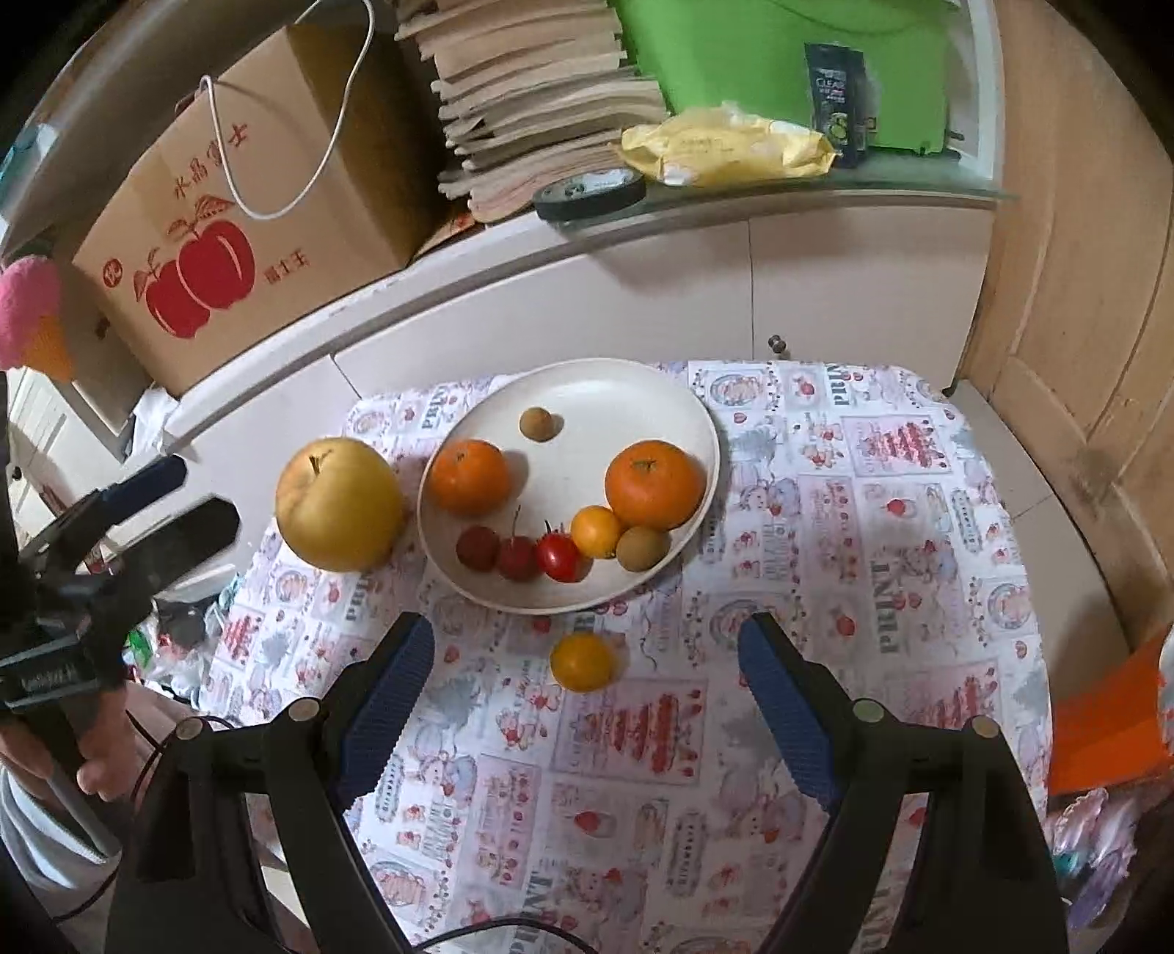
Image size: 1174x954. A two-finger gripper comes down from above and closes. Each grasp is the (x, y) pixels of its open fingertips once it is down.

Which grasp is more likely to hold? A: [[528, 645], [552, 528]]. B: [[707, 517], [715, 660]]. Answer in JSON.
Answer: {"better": "A", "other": "finger_hits_object"}

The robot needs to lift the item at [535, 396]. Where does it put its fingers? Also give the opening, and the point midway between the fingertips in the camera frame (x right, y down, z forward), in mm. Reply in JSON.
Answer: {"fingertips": [[477, 630], [560, 524]], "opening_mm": 81, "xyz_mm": [-39, 48, 259]}

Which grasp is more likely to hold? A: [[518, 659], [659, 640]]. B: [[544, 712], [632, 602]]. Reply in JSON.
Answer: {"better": "A", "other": "blocked"}

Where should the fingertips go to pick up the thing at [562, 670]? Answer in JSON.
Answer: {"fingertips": [[538, 707], [635, 625]]}

